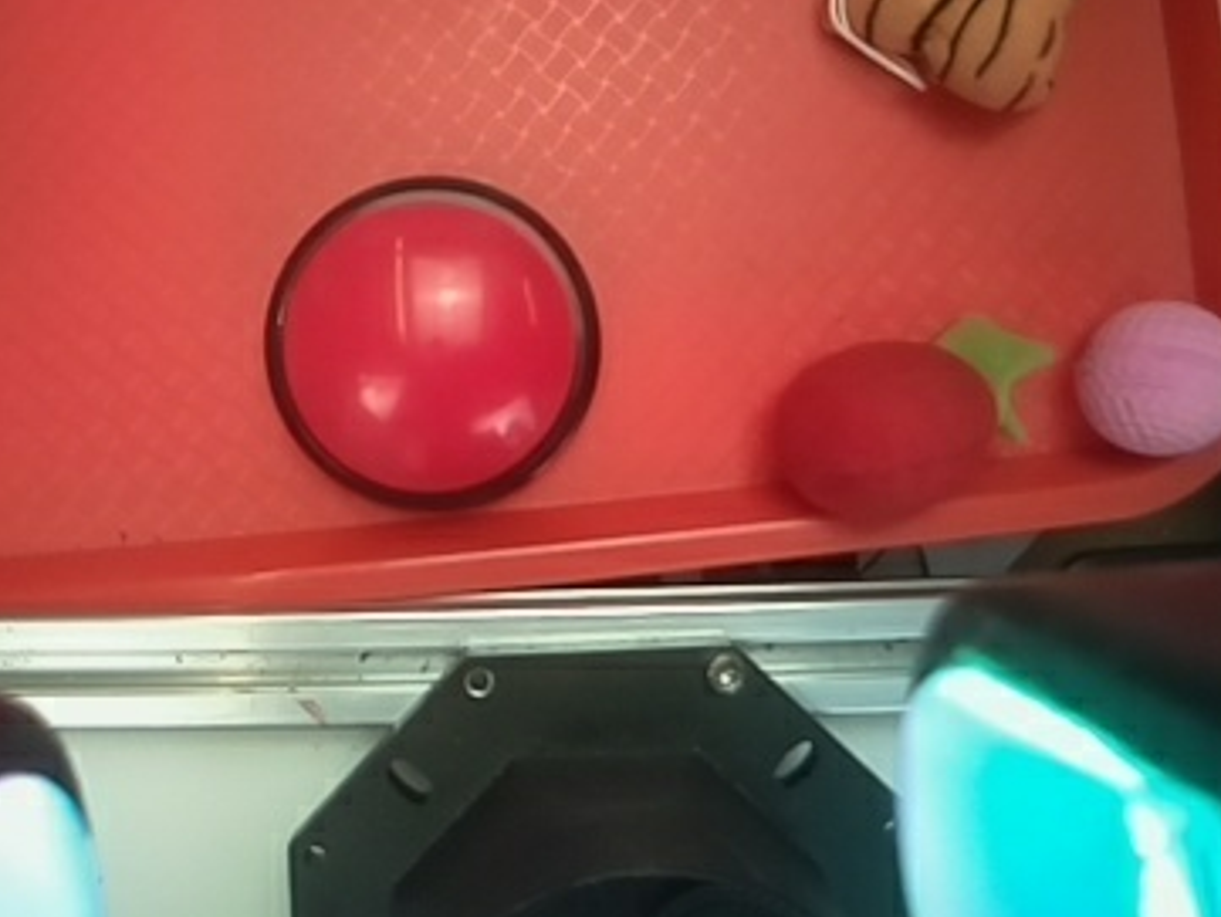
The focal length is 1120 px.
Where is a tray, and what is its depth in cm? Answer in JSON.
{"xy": [28, 45], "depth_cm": 31.0}
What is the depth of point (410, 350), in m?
0.27
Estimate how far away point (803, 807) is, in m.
0.27
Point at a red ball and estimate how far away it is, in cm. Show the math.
Pixel: (881, 431)
Edge pixels: (769, 434), (996, 434)
Apparent size = 996 - 769 = 227 px
Actual size ~ 5.6 cm
Distance from the camera = focal length * actual size / apparent size = 1120 * 5.6 / 227 = 27.6 cm
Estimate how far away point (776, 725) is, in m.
0.27
